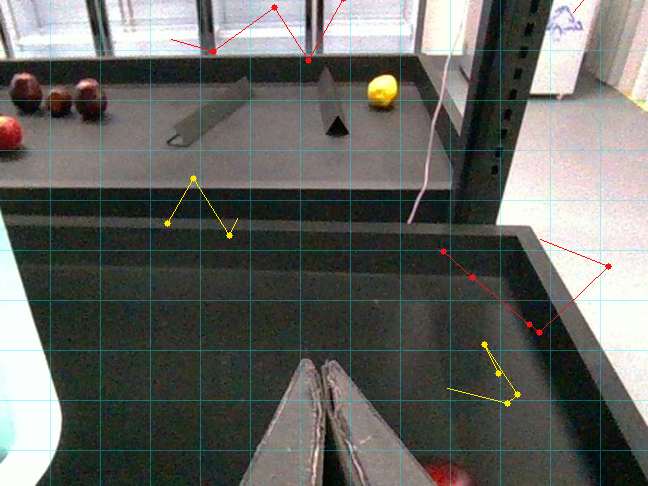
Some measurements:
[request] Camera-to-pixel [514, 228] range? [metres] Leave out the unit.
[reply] 0.793
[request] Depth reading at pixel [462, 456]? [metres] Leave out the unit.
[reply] 0.558
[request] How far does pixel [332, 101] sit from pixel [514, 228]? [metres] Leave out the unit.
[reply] 0.601
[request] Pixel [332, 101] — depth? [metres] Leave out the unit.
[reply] 1.260
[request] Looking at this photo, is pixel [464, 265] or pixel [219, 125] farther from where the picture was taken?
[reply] pixel [219, 125]
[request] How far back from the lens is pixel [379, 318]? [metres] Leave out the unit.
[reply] 0.730
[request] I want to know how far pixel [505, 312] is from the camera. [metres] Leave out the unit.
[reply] 0.750
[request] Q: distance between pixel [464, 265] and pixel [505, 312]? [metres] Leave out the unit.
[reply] 0.086
